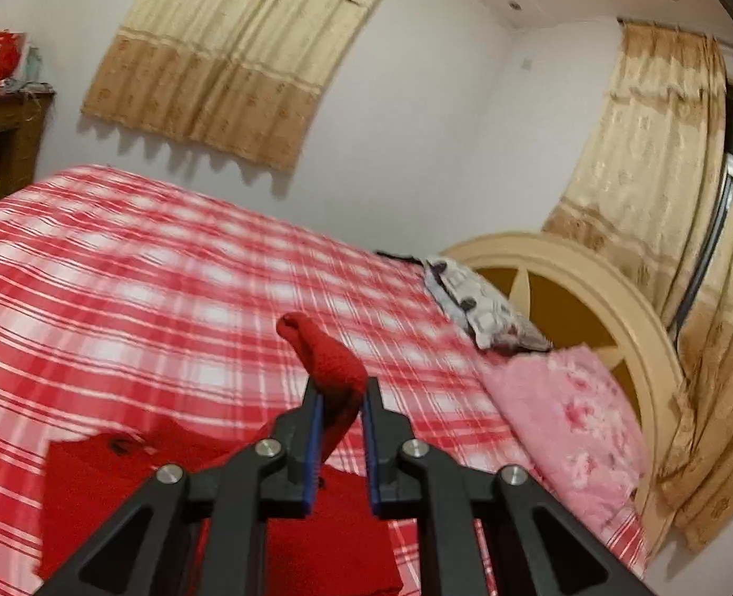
### Given 300 millimetres, is the bed near [141, 288] nearer the camera than that? Write 1 for yes and 0 for no.
0

### Estimate how far from the lens the rounded headboard near [589, 304] is.
It's 1043 millimetres away.

### The patterned pillow near [484, 309] or the cuff near [328, 357]: which one is farther away from the camera?
Probably the patterned pillow.

### Next, the distance between the patterned pillow near [484, 309] and the spot at [190, 432].
1046 millimetres

### Work out how far the spot at [395, 235] is from the camera's viewpoint.
About 2373 millimetres.

### depth of the pink pillow near [573, 420]
The pink pillow near [573, 420] sits about 661 millimetres away.

### distance the spot at [264, 88] and the bed near [141, 288]
About 1632 millimetres.

